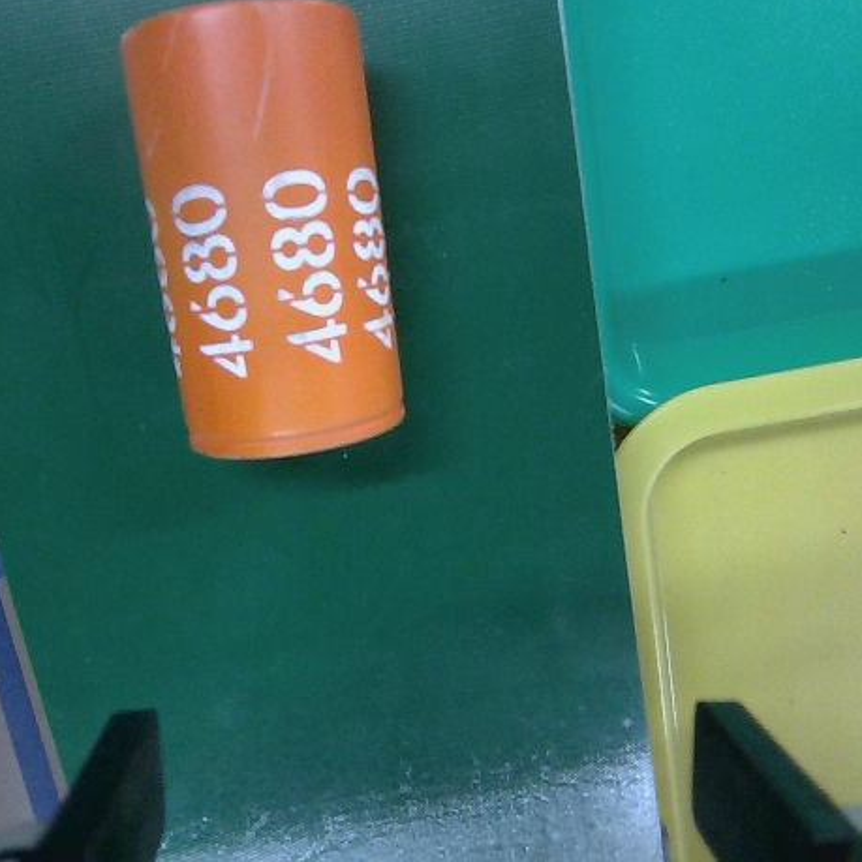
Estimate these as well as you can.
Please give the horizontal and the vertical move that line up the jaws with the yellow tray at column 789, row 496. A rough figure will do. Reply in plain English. That's 13 centimetres to the right and 2 centimetres up.
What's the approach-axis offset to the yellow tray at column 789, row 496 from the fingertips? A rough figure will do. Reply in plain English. 13 centimetres ahead.
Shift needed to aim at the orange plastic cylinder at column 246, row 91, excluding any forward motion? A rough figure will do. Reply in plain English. 3 centimetres to the left and 11 centimetres up, then it's aligned.
